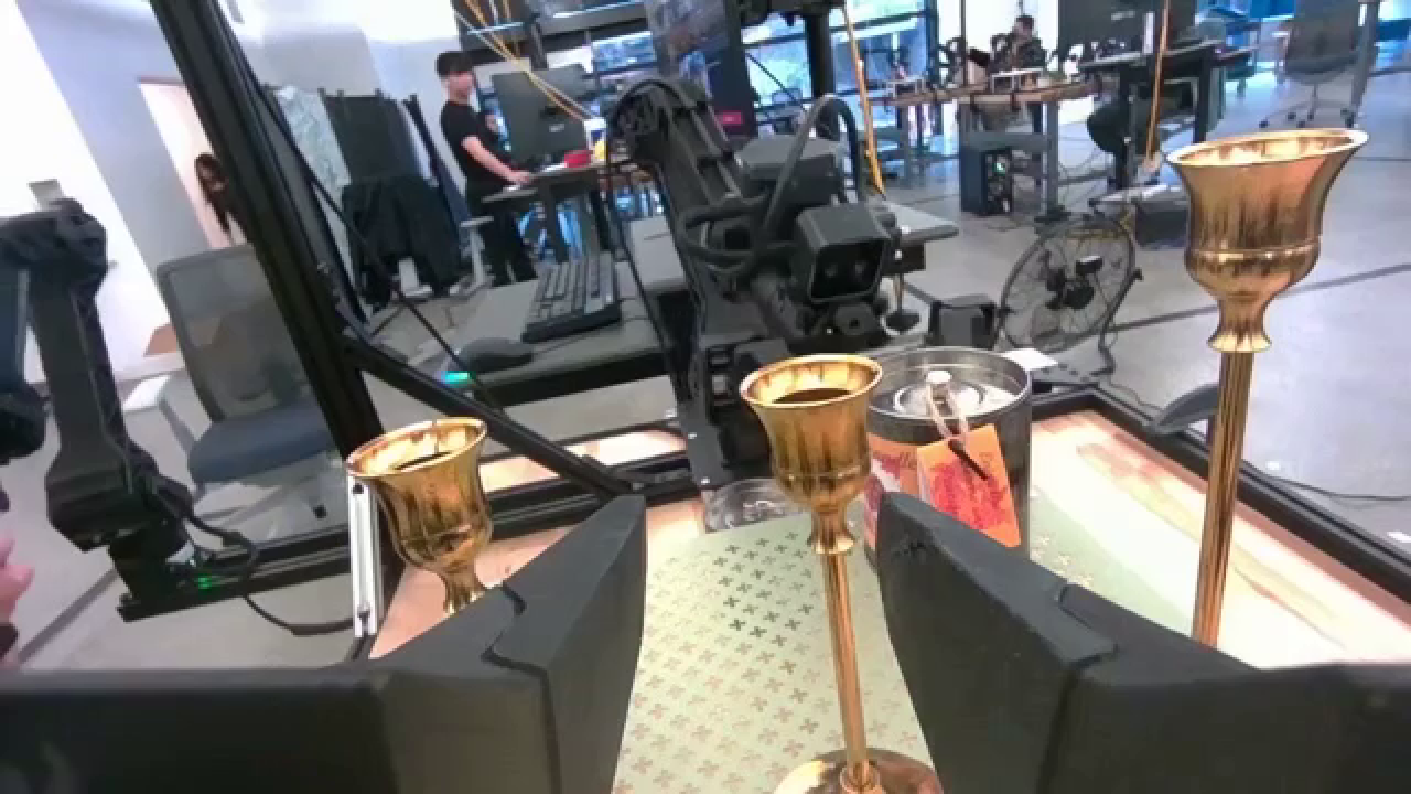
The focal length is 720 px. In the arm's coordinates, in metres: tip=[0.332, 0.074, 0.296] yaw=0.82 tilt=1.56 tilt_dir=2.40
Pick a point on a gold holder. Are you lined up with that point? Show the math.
Gold holder: pixel (1242, 168)
Where the gripper would land if lowered straight down: below the image
Offset right in the image: about 0.106 m
Offset up in the image: about 0.056 m
Image right, in the arm's axes = (cos(yaw), sin(yaw)) = (cos(0.82), sin(0.82)) = (0.682, 0.731)
Image up, in the arm's axes = (-sin(yaw), cos(yaw)) = (-0.731, 0.682)
Move = offset right * image right + offset up * image up = 0.106 * (0.682, 0.731) + 0.056 * (-0.731, 0.682) = (0.031, 0.116) m
Goal = tip + move = (0.332, 0.074) + (0.031, 0.116) = (0.363, 0.190) m
Length of the move = sqrt(0.031^2 + 0.116^2) = 0.120 m
Lined up (within 0.02 m)? 0.120 >= 0.02, so no
